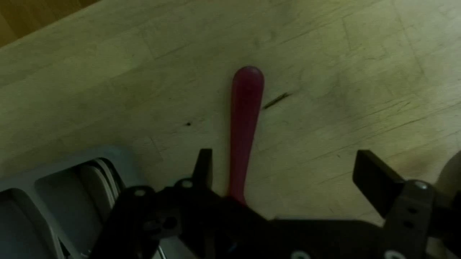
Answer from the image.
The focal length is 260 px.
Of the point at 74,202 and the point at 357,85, the point at 74,202 is higher.
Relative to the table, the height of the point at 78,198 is 2.1 cm.
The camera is 18.7 cm above the table.
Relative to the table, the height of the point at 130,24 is 0.0 cm.
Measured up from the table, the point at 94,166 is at 1.6 cm.
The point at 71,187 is 2.2 cm above the table.
